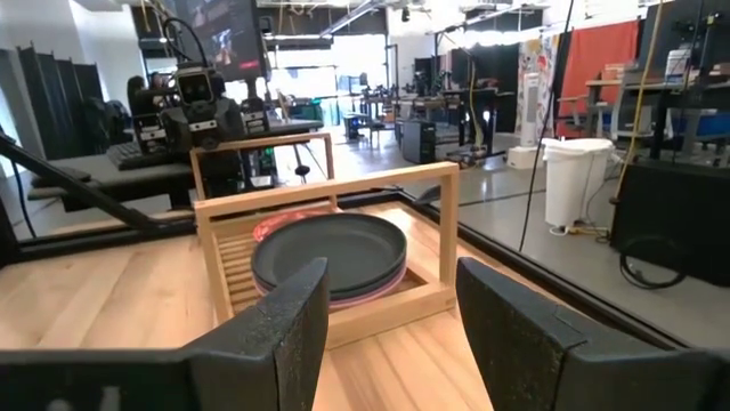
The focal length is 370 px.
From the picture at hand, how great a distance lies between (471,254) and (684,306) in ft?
6.663

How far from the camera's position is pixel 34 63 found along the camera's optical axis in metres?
4.016

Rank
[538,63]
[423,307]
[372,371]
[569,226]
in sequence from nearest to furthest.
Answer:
1. [372,371]
2. [423,307]
3. [569,226]
4. [538,63]

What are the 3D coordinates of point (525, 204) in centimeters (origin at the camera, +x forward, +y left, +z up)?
(363.7, -159.9, 4.0)

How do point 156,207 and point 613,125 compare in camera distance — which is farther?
point 613,125

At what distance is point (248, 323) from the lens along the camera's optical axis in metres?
0.067

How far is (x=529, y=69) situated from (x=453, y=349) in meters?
5.462

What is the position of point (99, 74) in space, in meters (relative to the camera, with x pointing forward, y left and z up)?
(4.612, 3.290, 1.681)

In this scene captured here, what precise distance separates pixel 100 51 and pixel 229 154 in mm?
5265

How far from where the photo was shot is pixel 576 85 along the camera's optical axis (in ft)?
15.546

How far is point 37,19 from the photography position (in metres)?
4.101

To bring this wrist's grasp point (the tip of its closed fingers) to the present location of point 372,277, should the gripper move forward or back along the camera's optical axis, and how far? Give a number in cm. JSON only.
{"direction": "forward", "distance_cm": 29.5}

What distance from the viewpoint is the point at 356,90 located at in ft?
18.557

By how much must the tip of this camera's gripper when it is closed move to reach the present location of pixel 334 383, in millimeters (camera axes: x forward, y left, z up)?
(222, 35, -137)

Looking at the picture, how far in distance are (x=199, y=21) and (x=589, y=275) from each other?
2414 millimetres

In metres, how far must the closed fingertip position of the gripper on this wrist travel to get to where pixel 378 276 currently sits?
0.303

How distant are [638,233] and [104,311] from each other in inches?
109.33

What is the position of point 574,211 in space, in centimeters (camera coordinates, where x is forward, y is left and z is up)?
(300.3, -172.3, -2.3)

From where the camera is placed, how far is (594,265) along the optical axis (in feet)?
7.752

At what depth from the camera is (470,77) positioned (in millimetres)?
5188

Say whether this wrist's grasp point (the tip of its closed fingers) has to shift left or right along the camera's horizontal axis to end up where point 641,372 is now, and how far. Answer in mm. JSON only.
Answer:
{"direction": "right", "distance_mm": 24}

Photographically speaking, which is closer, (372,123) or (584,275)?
(584,275)

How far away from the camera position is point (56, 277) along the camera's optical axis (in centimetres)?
56.3

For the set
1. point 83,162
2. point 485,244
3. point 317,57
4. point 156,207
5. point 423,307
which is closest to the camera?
point 423,307

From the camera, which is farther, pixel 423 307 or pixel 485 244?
pixel 485 244

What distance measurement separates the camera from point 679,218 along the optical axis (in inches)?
83.71

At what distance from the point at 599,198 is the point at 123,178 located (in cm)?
340.3
